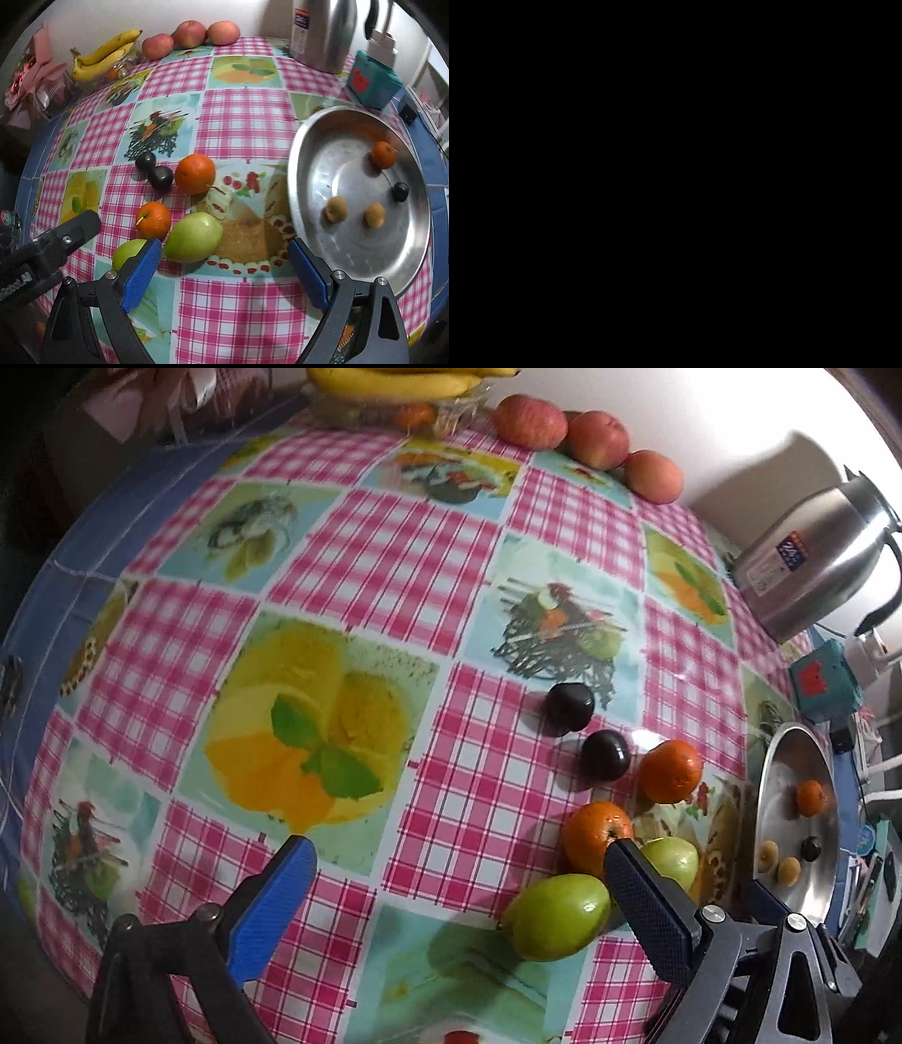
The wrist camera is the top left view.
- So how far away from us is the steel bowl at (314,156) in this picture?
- About 16.6 cm
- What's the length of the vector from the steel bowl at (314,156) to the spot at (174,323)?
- About 22.6 cm
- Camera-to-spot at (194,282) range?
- About 14.6 cm
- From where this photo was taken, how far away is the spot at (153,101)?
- About 23.2 cm
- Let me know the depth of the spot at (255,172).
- About 17.4 cm
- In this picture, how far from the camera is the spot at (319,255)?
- About 13.2 cm
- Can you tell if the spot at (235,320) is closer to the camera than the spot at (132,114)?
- Yes
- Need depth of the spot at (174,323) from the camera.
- About 12.9 cm
